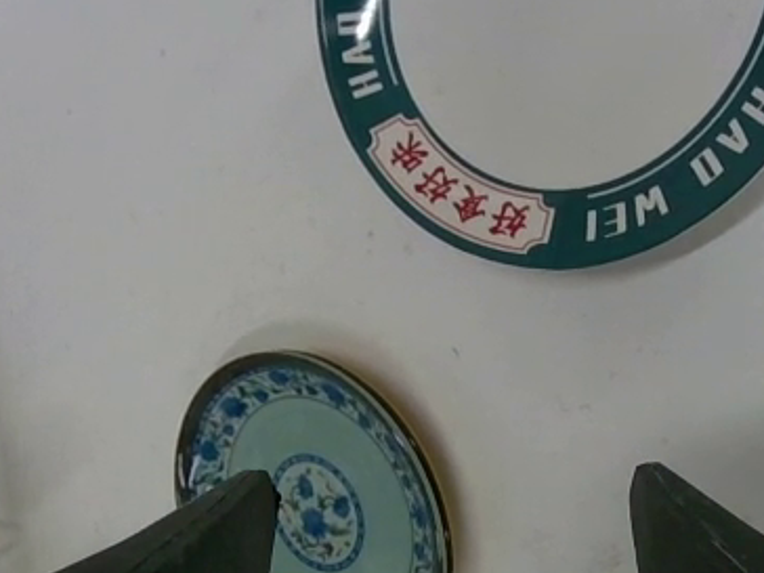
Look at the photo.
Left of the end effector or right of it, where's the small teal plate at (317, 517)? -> Left.
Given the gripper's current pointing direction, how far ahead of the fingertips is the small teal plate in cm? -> Approx. 10.3 cm.
